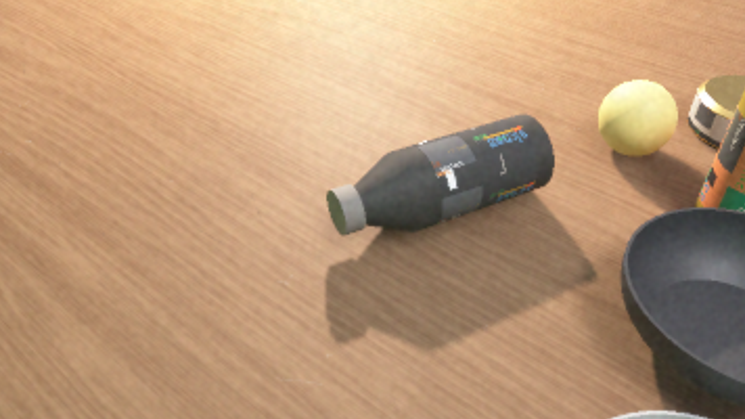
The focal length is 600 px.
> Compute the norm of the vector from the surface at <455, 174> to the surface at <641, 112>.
16.3 cm
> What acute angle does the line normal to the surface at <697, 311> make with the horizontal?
90°
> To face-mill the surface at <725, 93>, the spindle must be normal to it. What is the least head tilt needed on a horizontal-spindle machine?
89°
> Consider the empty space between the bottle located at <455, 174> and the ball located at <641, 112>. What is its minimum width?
7.4 cm
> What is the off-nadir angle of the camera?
50°
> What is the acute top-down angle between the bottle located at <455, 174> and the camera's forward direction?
64°
